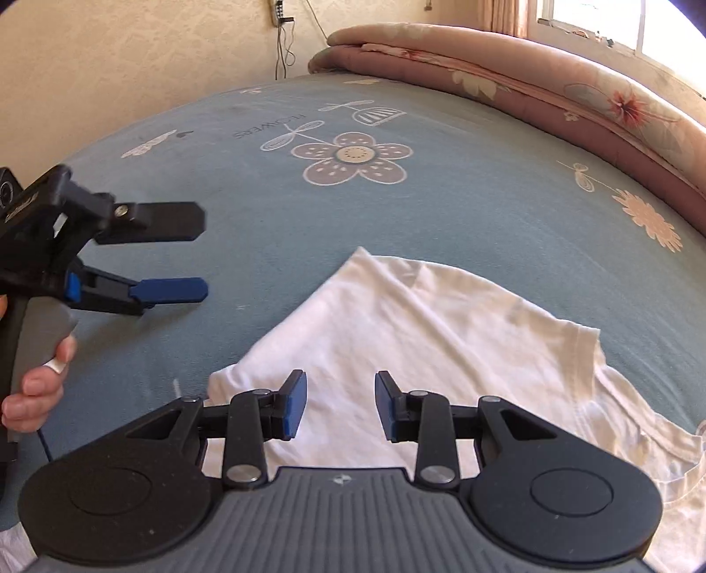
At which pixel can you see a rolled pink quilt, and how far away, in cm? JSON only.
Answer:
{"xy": [551, 83], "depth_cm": 47.5}

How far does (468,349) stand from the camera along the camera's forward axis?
0.665 ft

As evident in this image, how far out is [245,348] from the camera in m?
0.211

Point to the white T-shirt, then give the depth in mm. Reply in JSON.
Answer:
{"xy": [441, 334], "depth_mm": 210}

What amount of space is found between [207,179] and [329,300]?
0.926ft

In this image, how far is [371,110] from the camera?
0.547 m

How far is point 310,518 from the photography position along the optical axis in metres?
0.045

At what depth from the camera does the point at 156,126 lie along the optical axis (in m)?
0.641

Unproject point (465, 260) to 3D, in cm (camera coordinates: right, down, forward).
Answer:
(10.4, -3.6, 26.1)

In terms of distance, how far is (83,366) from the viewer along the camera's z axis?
202 mm

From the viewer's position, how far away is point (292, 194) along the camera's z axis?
34.2 cm

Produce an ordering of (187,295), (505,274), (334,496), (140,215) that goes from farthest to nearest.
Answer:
(505,274) → (187,295) → (140,215) → (334,496)

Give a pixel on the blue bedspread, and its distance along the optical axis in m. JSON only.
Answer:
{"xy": [441, 211], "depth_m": 0.312}

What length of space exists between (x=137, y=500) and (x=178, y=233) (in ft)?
0.372

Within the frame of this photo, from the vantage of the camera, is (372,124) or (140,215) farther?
(372,124)

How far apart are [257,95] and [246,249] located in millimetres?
679

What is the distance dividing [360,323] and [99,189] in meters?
0.520

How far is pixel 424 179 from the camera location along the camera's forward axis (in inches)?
14.16

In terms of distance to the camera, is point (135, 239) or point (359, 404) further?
point (359, 404)

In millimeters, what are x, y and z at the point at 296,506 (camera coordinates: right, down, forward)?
(-7, 34, 47)
